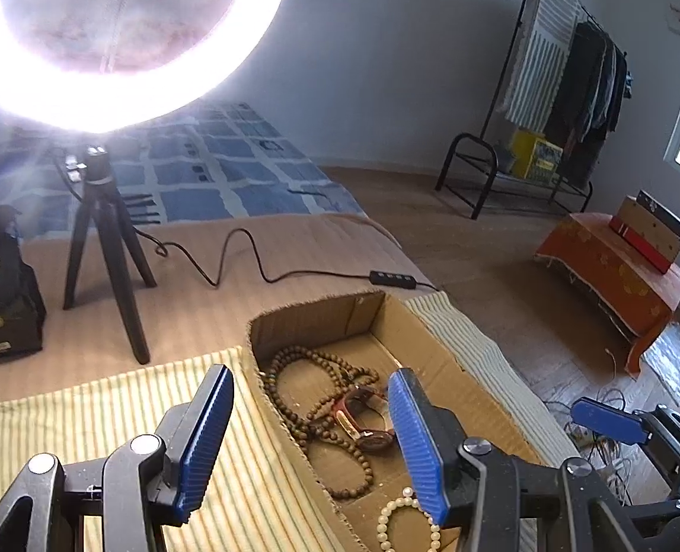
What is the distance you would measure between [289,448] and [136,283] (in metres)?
0.284

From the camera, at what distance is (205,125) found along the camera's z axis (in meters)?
1.009

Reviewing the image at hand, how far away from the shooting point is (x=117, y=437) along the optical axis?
0.237 m

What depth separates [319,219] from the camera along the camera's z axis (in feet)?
2.056

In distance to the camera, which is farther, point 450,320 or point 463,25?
point 463,25

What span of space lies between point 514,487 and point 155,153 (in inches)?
35.30

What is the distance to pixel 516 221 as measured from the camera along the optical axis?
6.507ft

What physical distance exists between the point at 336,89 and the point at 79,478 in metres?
1.813

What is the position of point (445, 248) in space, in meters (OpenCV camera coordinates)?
(0.429, -0.112, 1.440)

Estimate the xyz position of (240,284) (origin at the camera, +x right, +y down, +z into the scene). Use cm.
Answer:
(-12.2, 1.0, 43.9)

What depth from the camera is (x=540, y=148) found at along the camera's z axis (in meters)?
1.846

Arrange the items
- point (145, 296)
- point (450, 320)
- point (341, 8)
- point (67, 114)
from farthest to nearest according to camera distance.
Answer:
point (341, 8) → point (450, 320) → point (145, 296) → point (67, 114)

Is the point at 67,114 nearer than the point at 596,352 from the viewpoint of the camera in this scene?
Yes

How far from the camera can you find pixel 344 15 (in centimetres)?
135.9

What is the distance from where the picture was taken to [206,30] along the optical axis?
21.8 centimetres

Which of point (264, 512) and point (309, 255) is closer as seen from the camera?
point (264, 512)

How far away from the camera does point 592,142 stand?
1868 mm

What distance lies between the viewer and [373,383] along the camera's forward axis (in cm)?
35.3

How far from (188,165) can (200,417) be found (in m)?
0.755

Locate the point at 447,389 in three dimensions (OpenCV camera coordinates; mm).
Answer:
(108, 110, 337)

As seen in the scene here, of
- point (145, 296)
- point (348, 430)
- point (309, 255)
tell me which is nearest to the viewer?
point (348, 430)

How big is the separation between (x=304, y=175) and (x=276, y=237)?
32.5cm

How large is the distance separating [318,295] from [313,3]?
1462 millimetres
